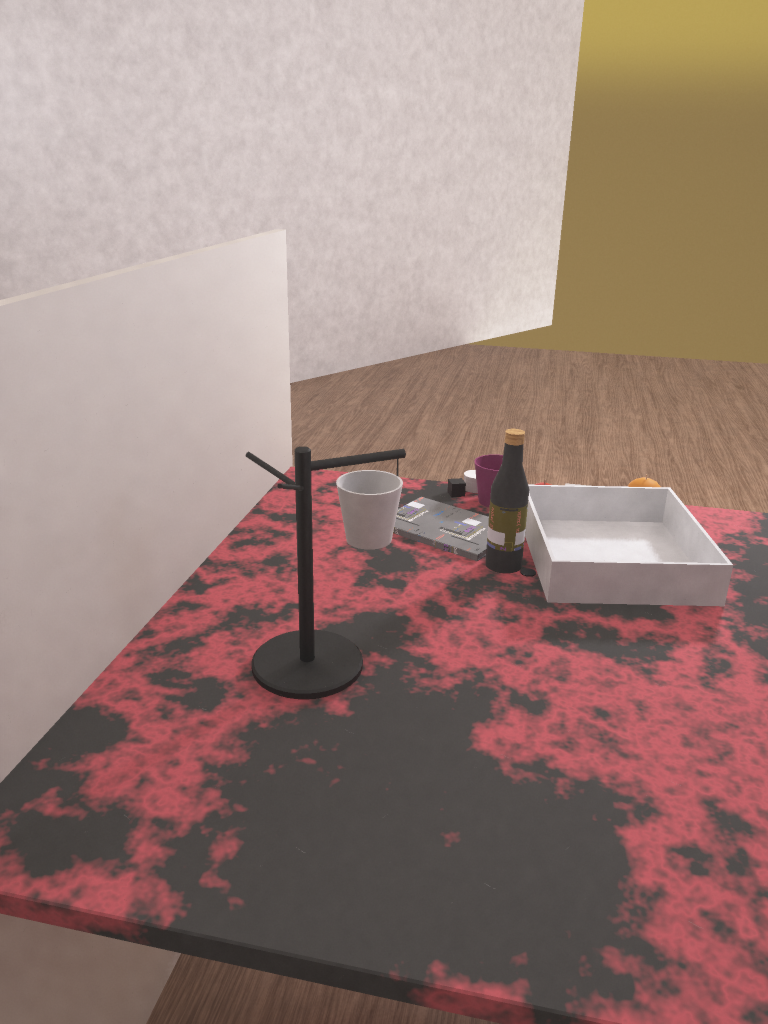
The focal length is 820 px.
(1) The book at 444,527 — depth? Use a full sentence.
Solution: The depth of the book at 444,527 is 4.8 feet.
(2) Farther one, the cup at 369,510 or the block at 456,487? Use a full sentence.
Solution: Measured from the camera, the farther of the cup at 369,510 and the block at 456,487 is the block.
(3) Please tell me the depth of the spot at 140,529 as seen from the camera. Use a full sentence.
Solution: The camera sees the spot at 140,529 at a depth of 3.7 feet.
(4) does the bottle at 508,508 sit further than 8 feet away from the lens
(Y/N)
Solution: N
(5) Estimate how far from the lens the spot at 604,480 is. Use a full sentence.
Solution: The scene depth at the spot at 604,480 is 11.6 feet.
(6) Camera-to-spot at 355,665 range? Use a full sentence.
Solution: Looking through the camera, the spot at 355,665 is about 3.5 feet away.
